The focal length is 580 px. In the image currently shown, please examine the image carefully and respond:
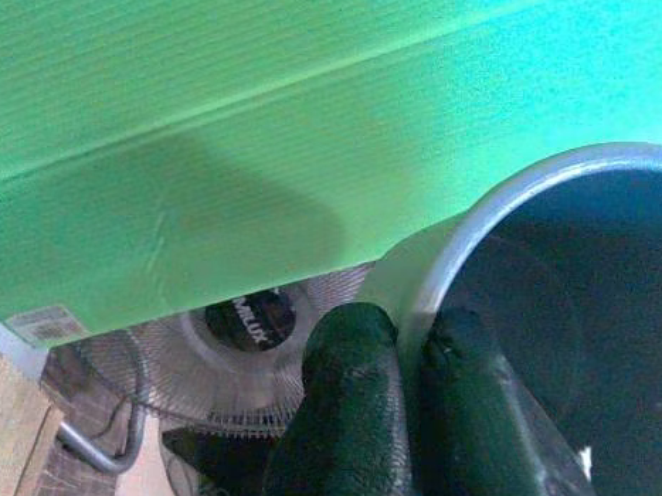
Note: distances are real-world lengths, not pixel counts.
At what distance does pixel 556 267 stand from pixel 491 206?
87 millimetres

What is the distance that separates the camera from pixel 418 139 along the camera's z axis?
0.20 meters

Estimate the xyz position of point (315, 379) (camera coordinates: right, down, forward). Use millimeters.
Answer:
(-2, 17, 73)

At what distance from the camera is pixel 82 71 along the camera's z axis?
0.17m

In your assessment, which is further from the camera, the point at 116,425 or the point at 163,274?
the point at 116,425

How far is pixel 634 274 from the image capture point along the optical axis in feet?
0.46

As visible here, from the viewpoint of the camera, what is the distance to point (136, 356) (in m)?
0.65

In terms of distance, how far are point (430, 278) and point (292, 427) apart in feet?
0.10

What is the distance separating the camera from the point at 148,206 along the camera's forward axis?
212 millimetres

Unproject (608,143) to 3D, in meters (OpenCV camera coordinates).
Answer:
(0.043, -0.016, 0.089)

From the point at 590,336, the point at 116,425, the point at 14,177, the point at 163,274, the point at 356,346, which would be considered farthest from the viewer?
the point at 116,425

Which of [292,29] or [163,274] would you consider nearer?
[292,29]

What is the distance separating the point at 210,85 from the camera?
18.0cm

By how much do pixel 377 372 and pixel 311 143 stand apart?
0.14m

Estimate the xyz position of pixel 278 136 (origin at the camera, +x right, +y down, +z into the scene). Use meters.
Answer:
(-0.017, -0.037, 0.195)

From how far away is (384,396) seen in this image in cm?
6.8

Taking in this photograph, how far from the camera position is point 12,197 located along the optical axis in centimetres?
20.4

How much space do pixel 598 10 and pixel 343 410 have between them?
0.17m

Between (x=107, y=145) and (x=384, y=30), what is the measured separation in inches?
3.75

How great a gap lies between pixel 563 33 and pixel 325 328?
14.7 centimetres

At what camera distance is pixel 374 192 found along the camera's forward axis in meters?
0.22

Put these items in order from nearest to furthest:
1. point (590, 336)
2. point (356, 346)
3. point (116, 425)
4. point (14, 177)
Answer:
point (356, 346) → point (590, 336) → point (14, 177) → point (116, 425)

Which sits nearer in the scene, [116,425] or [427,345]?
[427,345]
